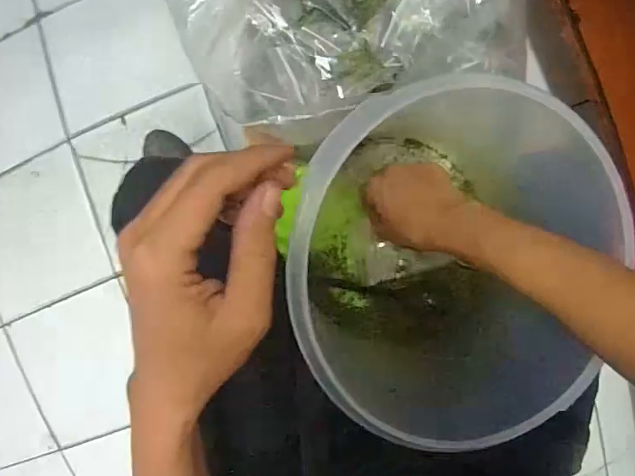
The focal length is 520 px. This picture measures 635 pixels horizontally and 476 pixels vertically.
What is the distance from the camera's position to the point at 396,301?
1.796 ft

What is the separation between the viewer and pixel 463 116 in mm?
550

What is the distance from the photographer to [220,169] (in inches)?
8.70

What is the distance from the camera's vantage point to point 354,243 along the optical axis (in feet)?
1.80

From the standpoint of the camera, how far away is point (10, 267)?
941 mm

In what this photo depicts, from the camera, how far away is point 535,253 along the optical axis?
1.182 feet

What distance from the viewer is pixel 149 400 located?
25.5 centimetres

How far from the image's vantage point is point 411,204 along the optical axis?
1.424 ft

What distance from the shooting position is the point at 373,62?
459mm
